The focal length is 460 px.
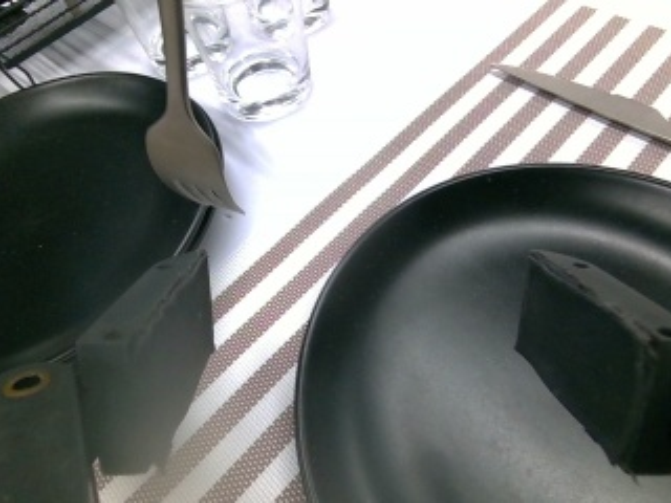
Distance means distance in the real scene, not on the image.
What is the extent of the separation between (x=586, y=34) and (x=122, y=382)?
34.9 centimetres

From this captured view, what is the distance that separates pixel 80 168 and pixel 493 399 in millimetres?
260

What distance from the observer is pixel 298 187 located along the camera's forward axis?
0.870 ft

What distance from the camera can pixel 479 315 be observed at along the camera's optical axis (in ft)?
0.662

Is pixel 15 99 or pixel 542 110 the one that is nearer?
pixel 542 110

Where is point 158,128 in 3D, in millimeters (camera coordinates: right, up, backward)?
(-51, 35, -130)

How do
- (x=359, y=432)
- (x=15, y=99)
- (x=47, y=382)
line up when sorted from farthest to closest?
(x=15, y=99) → (x=359, y=432) → (x=47, y=382)

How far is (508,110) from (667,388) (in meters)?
0.250

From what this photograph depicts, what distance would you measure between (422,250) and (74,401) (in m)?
0.174

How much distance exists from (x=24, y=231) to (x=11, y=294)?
4.1 cm

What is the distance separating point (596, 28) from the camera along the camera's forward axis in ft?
1.002

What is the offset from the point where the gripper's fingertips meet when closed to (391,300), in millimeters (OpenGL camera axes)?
(18, -16, -93)

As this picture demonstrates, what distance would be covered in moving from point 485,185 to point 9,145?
0.294 metres

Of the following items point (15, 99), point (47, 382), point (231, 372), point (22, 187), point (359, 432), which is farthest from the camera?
point (15, 99)

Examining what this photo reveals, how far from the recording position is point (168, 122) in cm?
12.8

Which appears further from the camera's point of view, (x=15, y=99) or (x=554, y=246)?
(x=15, y=99)

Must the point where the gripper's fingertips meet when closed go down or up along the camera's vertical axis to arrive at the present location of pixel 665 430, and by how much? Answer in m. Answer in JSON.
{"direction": "down", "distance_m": 0.017}

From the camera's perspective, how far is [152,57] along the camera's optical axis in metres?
0.342

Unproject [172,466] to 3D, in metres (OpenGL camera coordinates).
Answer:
(-0.069, -0.091, -0.191)

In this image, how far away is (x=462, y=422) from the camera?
18.0 centimetres

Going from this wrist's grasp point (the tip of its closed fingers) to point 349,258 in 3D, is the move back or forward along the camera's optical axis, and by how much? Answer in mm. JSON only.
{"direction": "forward", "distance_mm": 89}

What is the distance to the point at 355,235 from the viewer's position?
0.241m

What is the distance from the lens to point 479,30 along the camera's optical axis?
1.052 ft

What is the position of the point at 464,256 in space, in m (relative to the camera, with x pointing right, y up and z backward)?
(0.060, -0.003, -0.215)

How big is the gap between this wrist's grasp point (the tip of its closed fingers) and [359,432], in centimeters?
9.0

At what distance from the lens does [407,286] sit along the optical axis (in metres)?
0.209

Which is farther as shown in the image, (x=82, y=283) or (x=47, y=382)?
(x=82, y=283)
